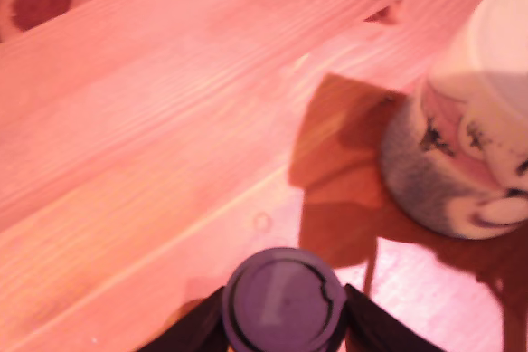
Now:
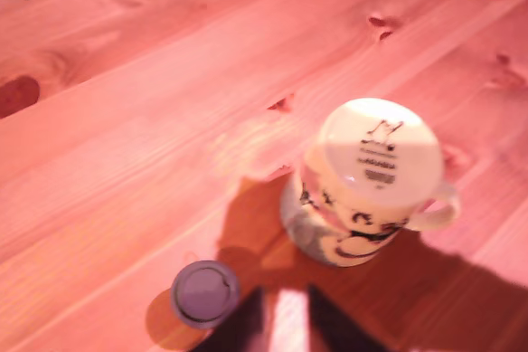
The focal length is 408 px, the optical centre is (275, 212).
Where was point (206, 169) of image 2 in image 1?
[283, 102]
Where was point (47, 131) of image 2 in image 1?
[80, 48]
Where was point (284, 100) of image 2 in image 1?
[387, 9]
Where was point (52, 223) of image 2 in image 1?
[87, 169]
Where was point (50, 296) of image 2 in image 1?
[84, 263]
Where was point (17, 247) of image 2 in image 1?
[44, 198]
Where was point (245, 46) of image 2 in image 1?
out of view
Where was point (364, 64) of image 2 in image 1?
out of view
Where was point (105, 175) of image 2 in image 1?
[153, 106]
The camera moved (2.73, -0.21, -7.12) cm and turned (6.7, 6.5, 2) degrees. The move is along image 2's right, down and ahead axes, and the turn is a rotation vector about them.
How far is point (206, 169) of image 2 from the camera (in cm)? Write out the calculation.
Same point in image 1: (283, 102)
Lens distortion: small
With the camera's turn undone = (283, 102) rotated by (-6.7, -6.5, -2) degrees = (234, 152)
Parallax in x = 234 − 206 = 28 px
Pixels from centre = 234 − 275 = -41 px
Depth = (focal length × move right − pixels from centre × move ahead) ÷ parallax = (408 × 2.73 − (-41) × (-7.12)) ÷ 28 = (1113.84 − 291.92) ÷ 28 = 821.92 ÷ 28 = 29.4 cm
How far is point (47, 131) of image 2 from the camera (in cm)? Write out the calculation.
Same point in image 1: (80, 48)
Lens distortion: small
With the camera's turn undone = (80, 48) rotated by (-6.7, -6.5, -2) degrees = (24, 101)
Parallax in y = 101 − 131 = -30 px
Pixels from centre = 101 − 212 = -111 px
Depth = (focal length × move down − pixels from centre × move ahead) ÷ parallax = (408 × (-0.21) − (-111) × (-7.12)) ÷ (-30) = (-85.68 − 790.32) ÷ (-30) = -876 ÷ (-30) = 29.2 cm
